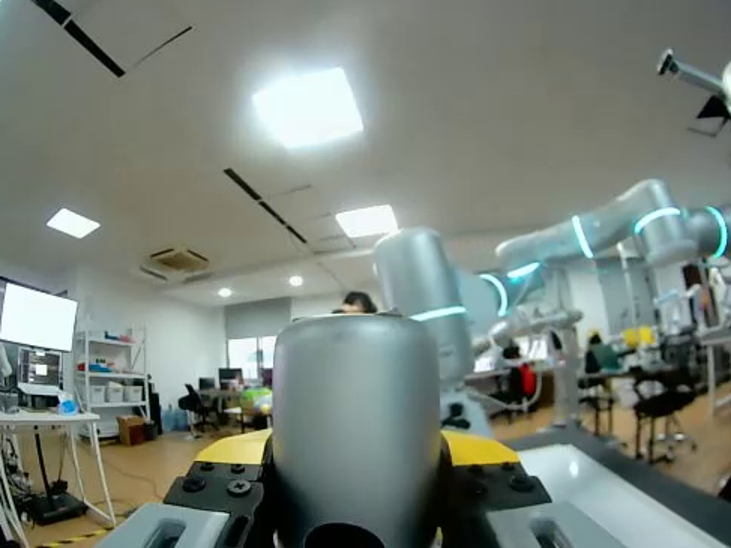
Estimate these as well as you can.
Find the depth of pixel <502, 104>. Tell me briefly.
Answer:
Estimated at 1.91 m.
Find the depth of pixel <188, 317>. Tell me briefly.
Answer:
Estimated at 5.10 m.
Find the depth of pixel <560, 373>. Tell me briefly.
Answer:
Estimated at 1.97 m.
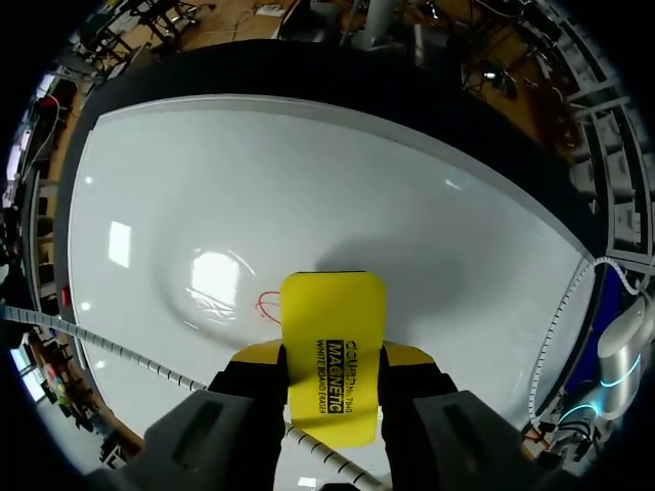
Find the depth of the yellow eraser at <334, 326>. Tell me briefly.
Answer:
Estimated at 0.09 m.
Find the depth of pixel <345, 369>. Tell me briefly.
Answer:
Estimated at 0.09 m.
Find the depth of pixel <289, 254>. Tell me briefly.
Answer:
Estimated at 0.14 m.
